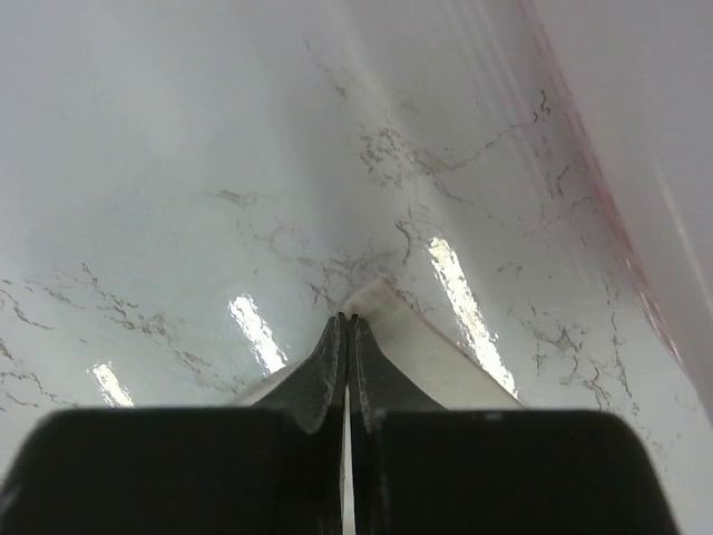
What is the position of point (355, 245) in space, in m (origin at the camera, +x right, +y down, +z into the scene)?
(0.000, -0.008, 0.148)

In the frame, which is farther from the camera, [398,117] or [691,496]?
[691,496]

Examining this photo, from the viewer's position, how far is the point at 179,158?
0.144 meters

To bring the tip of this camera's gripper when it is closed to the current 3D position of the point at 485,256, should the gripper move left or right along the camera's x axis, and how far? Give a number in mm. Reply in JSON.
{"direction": "right", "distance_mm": 46}

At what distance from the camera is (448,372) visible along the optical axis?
15.6cm

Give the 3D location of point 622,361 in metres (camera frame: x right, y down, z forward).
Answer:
(0.095, 0.033, 0.153)

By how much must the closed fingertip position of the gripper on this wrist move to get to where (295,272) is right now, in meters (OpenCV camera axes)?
(-0.018, -0.019, 0.001)

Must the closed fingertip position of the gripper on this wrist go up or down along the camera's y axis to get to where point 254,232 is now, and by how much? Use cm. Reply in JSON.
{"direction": "up", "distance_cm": 3.3}

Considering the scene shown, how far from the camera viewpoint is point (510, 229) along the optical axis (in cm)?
14.5

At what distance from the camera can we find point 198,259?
0.494 feet

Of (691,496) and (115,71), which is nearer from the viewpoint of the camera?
(115,71)

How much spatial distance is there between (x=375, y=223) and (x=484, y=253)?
0.124 feet

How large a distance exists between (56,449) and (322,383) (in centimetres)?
6.0

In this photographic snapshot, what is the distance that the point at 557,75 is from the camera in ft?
0.441

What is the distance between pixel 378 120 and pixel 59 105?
0.105m

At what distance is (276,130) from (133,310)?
8.2 cm

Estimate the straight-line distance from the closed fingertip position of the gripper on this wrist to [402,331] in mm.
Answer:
19

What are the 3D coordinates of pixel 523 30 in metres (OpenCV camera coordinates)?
(0.052, -0.073, 0.132)

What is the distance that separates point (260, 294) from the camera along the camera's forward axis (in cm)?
15.2

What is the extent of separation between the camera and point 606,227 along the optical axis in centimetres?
14.4

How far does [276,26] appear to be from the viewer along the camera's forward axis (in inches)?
5.30

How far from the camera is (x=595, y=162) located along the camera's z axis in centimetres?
13.9

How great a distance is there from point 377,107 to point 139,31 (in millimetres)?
79

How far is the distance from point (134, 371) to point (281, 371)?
0.055 meters
